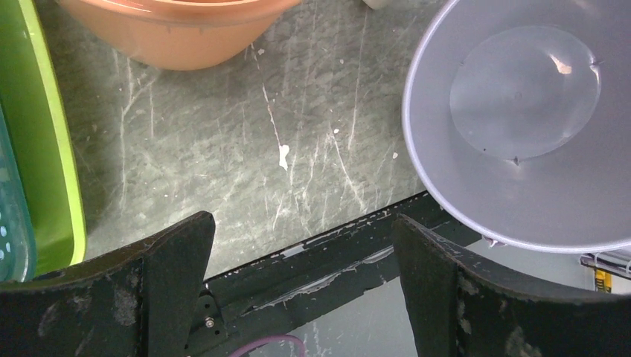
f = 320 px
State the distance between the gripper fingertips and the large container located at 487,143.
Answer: ~0.281 m
